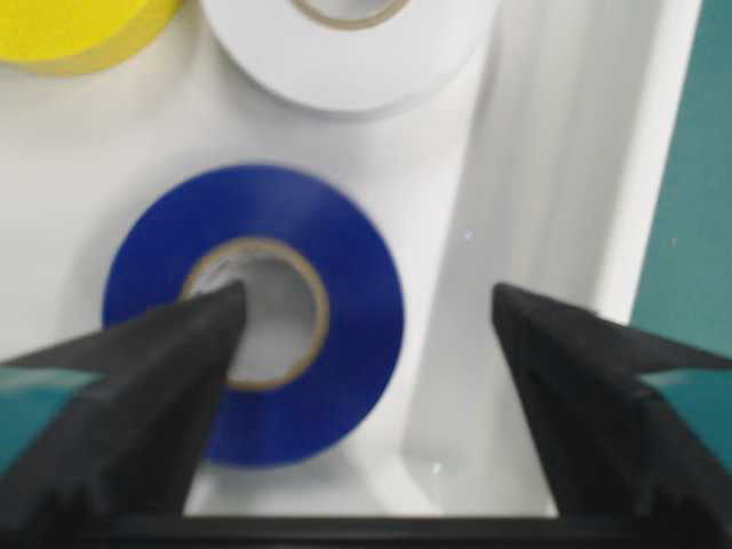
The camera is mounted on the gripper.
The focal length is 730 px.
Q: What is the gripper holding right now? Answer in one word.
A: Nothing
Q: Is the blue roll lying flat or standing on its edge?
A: Lying flat
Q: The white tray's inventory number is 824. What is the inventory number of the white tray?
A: 824
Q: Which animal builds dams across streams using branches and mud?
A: A beaver
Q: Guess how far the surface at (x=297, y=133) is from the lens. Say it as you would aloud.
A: twenty centimetres
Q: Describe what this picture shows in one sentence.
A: Dark gripper fingers are seen above a white tray with blue, white and yellow rolls of tape in it, next to a green surface.
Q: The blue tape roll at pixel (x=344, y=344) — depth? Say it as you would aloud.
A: eighteen centimetres
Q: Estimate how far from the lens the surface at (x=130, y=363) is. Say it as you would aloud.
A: eleven centimetres
